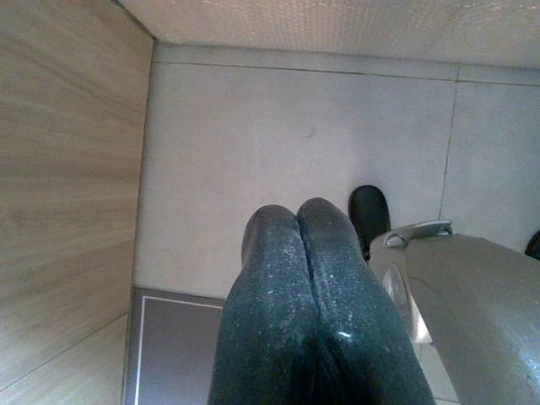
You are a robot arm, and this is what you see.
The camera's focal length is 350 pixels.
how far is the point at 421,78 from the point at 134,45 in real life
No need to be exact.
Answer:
0.49 m
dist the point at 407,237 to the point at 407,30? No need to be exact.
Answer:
0.35 m
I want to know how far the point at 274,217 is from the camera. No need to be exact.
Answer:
0.08 m
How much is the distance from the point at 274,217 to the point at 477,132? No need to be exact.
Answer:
0.62 m
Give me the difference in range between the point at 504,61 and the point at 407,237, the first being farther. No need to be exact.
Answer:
0.24 m
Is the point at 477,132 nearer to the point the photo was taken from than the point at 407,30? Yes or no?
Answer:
no
